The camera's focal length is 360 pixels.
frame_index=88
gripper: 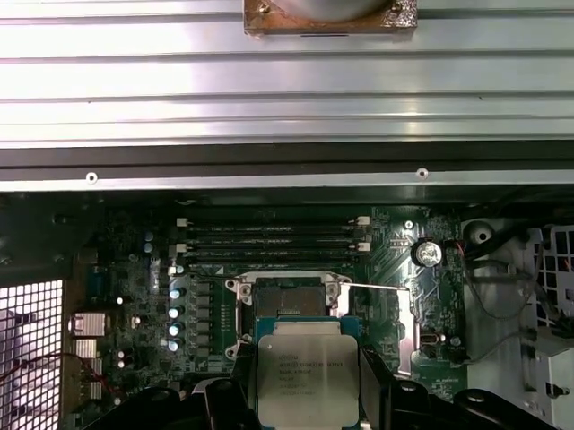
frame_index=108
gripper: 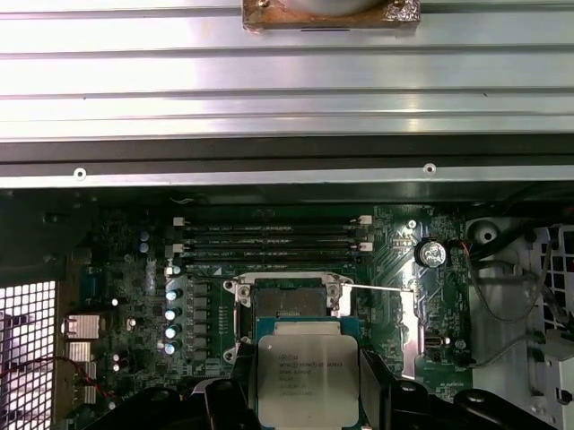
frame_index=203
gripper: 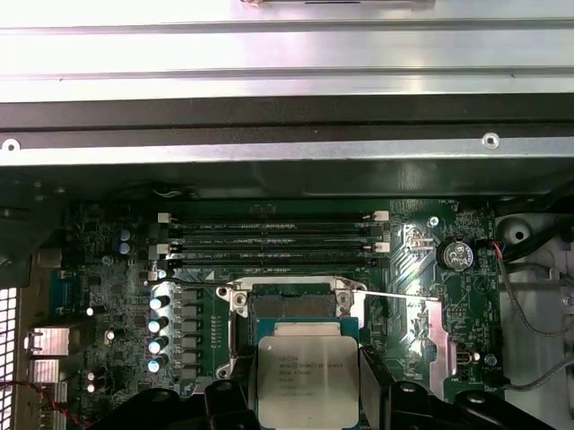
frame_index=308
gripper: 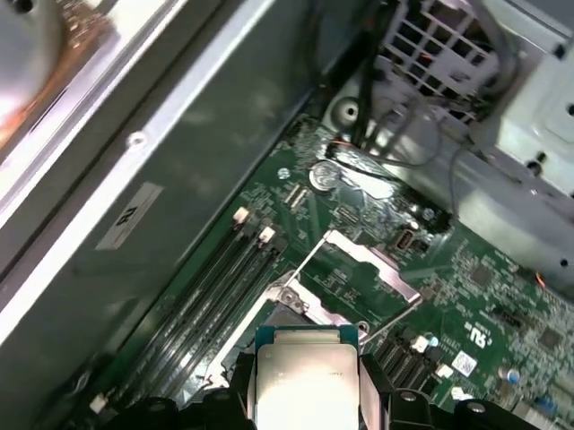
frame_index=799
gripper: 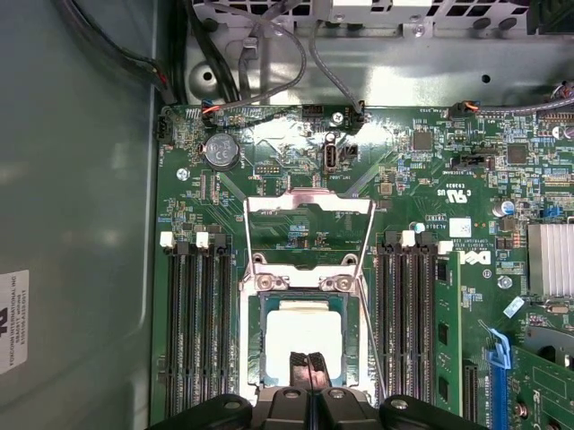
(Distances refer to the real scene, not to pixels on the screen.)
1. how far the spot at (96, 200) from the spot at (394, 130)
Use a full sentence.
The Euclidean distance from the spot at (96, 200) to the spot at (394, 130) measures 6.7 inches.
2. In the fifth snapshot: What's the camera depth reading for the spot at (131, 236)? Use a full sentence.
The estimated depth of the spot at (131, 236) from the camera is 7.5 inches.
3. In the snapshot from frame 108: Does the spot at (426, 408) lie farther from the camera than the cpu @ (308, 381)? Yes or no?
no
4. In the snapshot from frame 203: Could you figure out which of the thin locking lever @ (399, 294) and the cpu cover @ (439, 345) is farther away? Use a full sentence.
In terms of distance to the camera, between the thin locking lever @ (399, 294) and the cpu cover @ (439, 345) the larger belongs to the thin locking lever.
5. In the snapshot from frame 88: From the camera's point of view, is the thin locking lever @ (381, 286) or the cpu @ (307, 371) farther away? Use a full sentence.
When the cpu @ (307, 371) and the thin locking lever @ (381, 286) are compared by camera distance, the farther is the thin locking lever.
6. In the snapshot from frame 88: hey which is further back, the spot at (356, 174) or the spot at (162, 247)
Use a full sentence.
Looking at the spot at (356, 174) and the spot at (162, 247), the one further back is the spot at (162, 247).
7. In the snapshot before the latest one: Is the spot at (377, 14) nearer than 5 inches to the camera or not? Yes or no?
no
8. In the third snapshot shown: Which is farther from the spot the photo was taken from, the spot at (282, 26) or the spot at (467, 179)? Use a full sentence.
Between the spot at (282, 26) and the spot at (467, 179), the more distant from the lens is the spot at (282, 26).
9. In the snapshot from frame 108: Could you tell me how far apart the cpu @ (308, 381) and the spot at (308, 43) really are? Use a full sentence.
Taking depth into account, the cpu @ (308, 381) and the spot at (308, 43) are 11.1 inches apart.
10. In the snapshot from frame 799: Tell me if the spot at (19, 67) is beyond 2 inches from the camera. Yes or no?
yes
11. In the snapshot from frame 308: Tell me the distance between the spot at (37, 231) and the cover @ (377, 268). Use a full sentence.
In the real scene, the spot at (37, 231) and the cover @ (377, 268) are separated by 7.6 inches, point to point.
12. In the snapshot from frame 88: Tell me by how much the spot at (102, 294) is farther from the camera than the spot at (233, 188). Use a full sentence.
The spot at (102, 294) is more remote from the camera than the spot at (233, 188) by 5.5 inches.
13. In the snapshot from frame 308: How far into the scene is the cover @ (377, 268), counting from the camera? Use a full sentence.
The cover @ (377, 268) is at a depth of 9.2 inches.
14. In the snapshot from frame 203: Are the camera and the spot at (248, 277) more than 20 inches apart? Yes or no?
no
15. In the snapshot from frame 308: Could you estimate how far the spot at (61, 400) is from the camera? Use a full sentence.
The camera is separated from the spot at (61, 400) by 8.0 inches.
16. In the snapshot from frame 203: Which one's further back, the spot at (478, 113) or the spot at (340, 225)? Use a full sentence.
Given the spot at (478, 113) and the spot at (340, 225), the farther one from the lens is the spot at (340, 225).
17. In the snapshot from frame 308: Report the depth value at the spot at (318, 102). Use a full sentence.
Seen from the camera, the spot at (318, 102) lies at a depth of 9.0 inches.
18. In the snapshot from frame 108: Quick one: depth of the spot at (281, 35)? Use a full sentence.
The picture puts the spot at (281, 35) at a depth of 12.5 inches.
